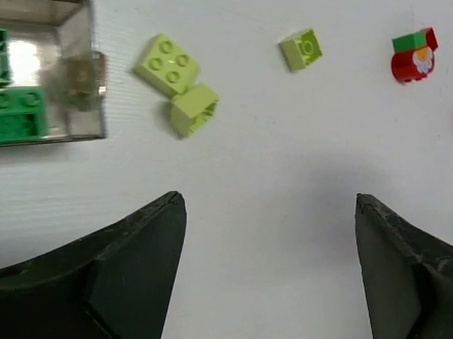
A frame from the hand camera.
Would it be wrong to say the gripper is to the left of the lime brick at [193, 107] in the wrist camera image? yes
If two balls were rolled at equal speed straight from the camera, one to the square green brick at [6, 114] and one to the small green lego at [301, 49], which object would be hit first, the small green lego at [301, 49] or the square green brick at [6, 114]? the square green brick
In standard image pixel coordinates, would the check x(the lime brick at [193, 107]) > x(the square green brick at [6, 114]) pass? yes
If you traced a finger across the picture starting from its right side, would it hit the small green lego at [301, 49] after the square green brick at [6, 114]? no
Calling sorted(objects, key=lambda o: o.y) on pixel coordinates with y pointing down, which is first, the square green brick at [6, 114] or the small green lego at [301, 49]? the small green lego
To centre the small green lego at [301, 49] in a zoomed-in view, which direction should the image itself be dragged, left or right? left
